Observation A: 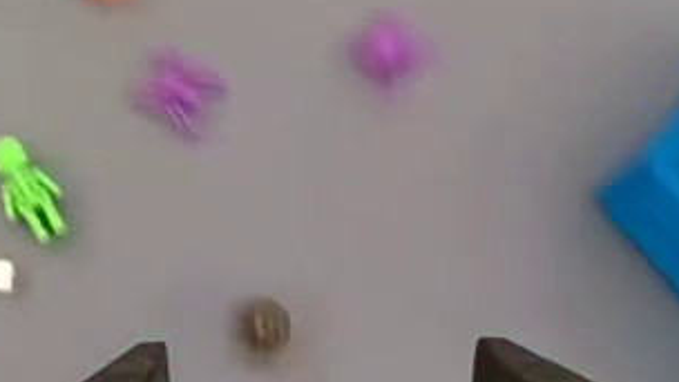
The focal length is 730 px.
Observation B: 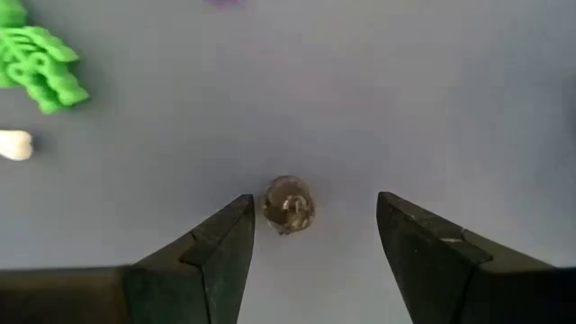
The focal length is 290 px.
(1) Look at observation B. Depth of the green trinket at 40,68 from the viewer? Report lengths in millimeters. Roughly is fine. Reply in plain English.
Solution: The photo places the green trinket at 40,68 at a depth of 79 millimetres.
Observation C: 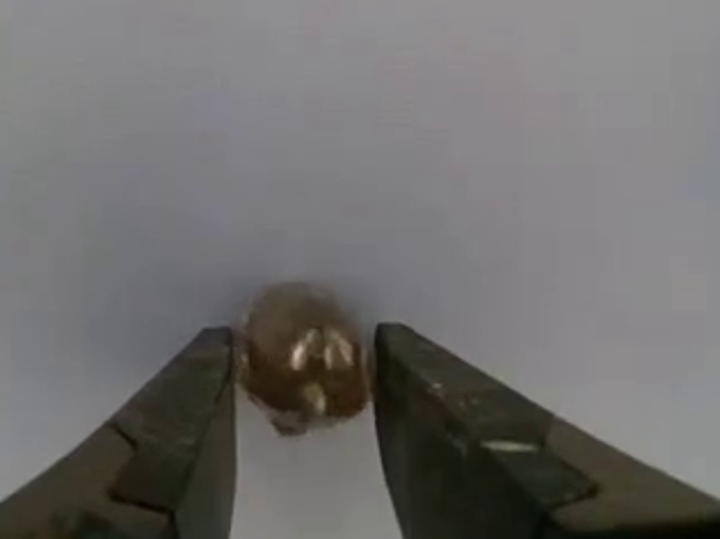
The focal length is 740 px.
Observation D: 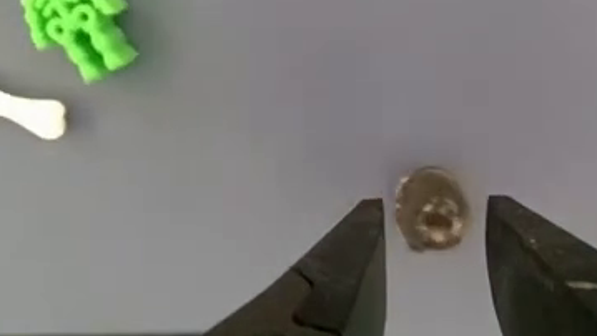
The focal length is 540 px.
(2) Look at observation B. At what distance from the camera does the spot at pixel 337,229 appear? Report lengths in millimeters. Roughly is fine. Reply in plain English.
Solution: Measured from the camera, the spot at pixel 337,229 is 120 millimetres away.
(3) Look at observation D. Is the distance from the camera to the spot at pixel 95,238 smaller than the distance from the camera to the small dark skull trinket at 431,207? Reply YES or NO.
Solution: NO
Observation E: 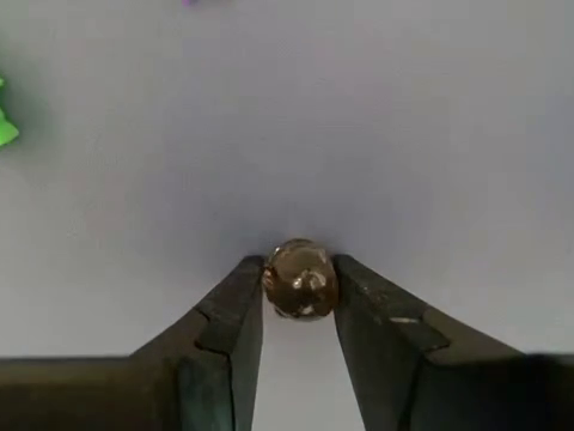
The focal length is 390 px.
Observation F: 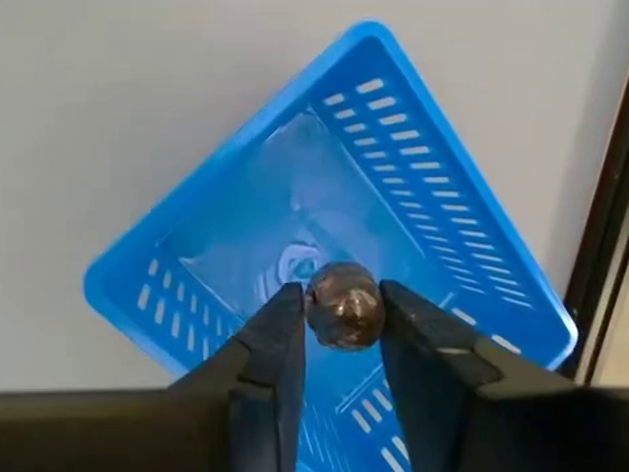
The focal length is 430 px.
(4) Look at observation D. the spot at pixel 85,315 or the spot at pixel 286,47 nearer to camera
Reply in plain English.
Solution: When the spot at pixel 85,315 and the spot at pixel 286,47 are compared by distance to the camera, the closer is the spot at pixel 286,47.
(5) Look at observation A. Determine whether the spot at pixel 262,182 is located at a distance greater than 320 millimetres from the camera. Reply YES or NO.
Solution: NO
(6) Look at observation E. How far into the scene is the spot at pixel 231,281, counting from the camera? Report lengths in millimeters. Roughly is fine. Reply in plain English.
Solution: The spot at pixel 231,281 has a depth from the camera of 86 millimetres.
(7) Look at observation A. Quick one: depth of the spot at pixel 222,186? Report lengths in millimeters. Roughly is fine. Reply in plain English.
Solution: The spot at pixel 222,186 lies at roughly 246 millimetres from the camera.
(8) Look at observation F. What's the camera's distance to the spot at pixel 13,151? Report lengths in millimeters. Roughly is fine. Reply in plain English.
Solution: From the lens, the spot at pixel 13,151 is about 144 millimetres away.
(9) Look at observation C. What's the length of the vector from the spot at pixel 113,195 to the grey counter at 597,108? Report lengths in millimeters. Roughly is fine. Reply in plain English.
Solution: The estimated distance from the grey counter at 597,108 to the spot at pixel 113,195 is 69 millimetres.
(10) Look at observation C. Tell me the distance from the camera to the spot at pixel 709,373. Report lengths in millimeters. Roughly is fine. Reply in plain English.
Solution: Along the camera's viewing axis, the spot at pixel 709,373 is 131 millimetres out.
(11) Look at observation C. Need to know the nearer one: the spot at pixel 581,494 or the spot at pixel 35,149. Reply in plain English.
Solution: From the camera's viewpoint, the closer of the spot at pixel 581,494 and the spot at pixel 35,149 is the spot at pixel 581,494.
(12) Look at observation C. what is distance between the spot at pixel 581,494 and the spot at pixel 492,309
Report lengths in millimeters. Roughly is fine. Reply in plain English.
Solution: The real-world distance between the spot at pixel 581,494 and the spot at pixel 492,309 is approximately 53 millimetres.
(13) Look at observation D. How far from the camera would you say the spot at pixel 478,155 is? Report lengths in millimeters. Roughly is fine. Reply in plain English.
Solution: Seen from the camera, the spot at pixel 478,155 lies at a depth of 129 millimetres.
